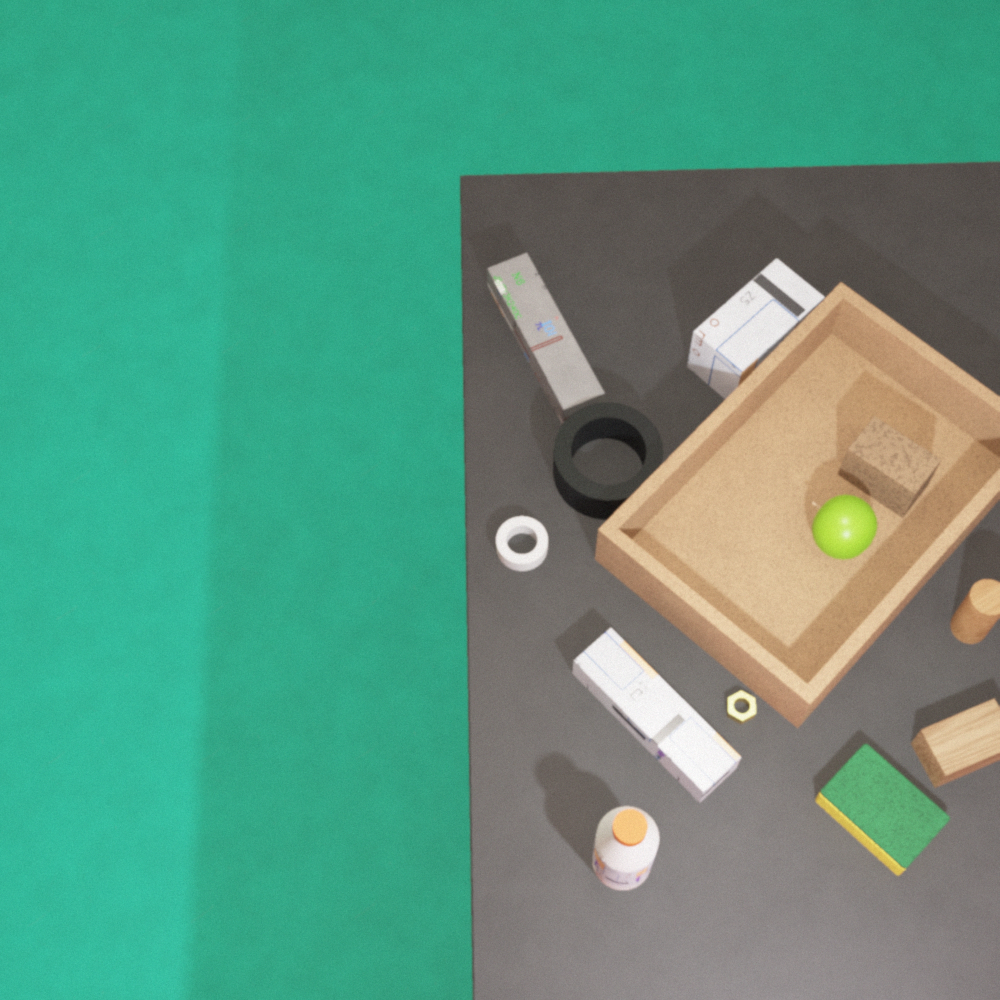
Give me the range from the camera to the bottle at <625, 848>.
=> roughly 1.42 m
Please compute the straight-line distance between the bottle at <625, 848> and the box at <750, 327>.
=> roughly 0.56 m
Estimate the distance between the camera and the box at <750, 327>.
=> roughly 1.69 m
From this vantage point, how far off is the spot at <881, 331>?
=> roughly 1.69 m
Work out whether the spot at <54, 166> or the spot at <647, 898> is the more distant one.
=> the spot at <54, 166>
